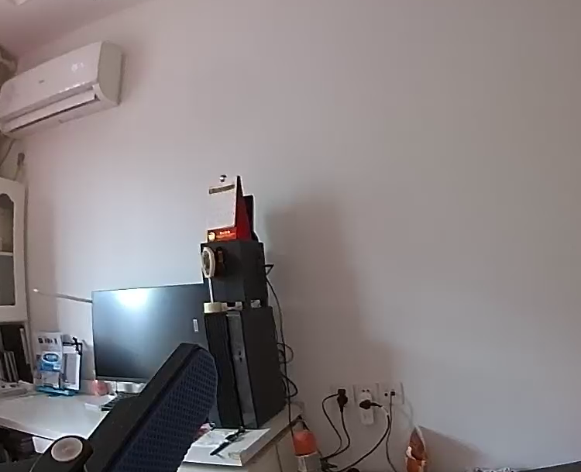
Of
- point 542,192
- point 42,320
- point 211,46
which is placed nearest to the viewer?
point 542,192

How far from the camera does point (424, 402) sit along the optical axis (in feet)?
5.002

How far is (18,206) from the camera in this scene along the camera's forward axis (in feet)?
7.250

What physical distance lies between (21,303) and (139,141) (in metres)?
1.040

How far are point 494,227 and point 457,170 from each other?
236 mm

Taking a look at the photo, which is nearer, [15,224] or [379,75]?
[379,75]

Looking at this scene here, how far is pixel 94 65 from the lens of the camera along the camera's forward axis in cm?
195.6

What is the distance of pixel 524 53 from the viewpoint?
1.523m

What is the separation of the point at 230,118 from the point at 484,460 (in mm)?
1602

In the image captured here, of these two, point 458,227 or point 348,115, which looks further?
point 348,115

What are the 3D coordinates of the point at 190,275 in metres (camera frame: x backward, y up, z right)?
(-1.860, -0.155, -0.400)

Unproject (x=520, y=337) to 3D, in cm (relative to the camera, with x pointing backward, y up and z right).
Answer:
(-144.1, -35.3, 75.4)

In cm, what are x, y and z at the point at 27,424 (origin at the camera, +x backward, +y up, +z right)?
(-144.6, -66.7, -99.0)

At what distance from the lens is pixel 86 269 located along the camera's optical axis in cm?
205.6

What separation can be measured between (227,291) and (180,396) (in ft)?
4.602

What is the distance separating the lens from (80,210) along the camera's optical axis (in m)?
2.103

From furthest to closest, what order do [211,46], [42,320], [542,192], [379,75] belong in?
[42,320]
[211,46]
[379,75]
[542,192]

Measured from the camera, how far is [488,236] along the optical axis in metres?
1.509

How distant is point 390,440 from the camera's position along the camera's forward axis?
5.059 ft

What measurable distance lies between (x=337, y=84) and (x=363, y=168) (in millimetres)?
354

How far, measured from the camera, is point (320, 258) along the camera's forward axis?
169.1cm

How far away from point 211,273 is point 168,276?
19.15 inches

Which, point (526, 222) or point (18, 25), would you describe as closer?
point (526, 222)
